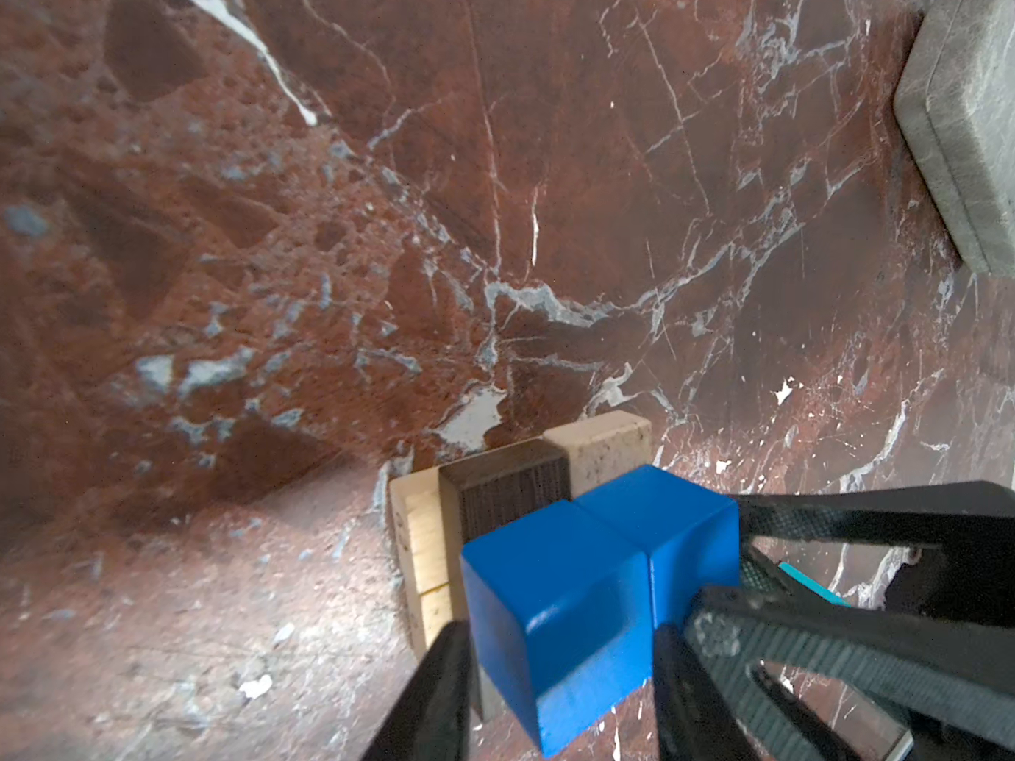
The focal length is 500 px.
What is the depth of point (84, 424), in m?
0.10
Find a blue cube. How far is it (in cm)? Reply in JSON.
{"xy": [554, 576], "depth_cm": 9.8}
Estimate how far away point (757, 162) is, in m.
0.20
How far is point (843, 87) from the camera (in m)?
0.23
